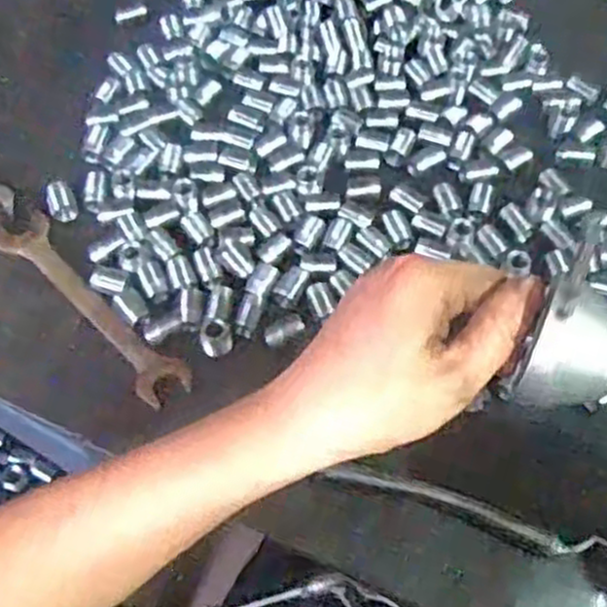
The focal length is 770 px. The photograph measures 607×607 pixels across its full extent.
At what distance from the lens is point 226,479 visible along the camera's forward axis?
29.5 centimetres

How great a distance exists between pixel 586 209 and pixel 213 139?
0.259 metres

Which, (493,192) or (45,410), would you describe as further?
(45,410)

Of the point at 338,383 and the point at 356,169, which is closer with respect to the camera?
the point at 338,383

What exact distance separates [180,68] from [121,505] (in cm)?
37.0

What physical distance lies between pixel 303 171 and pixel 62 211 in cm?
16.4

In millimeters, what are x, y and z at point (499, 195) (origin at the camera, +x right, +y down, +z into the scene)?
(133, -74, 518)

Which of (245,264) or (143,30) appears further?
(143,30)

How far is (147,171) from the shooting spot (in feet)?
1.717

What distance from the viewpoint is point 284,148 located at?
0.536m

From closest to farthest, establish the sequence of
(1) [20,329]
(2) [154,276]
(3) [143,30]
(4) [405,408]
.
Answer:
(4) [405,408] → (2) [154,276] → (3) [143,30] → (1) [20,329]

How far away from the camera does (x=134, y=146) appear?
0.536 metres

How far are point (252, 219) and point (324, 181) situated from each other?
58 millimetres

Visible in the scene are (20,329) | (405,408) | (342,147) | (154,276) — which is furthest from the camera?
(20,329)

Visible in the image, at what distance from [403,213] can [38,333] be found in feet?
1.494

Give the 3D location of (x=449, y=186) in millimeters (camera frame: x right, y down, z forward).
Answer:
(100, -80, 520)

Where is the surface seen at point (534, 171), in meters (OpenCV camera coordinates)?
(0.160, -0.091, 0.529)

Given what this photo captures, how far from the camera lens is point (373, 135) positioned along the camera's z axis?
541mm

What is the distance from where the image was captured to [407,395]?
0.905 ft

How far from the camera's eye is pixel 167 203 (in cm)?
51.2

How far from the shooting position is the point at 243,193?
1.695 feet

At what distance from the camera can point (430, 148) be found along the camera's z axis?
21.11 inches

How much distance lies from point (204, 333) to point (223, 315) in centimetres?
1.6
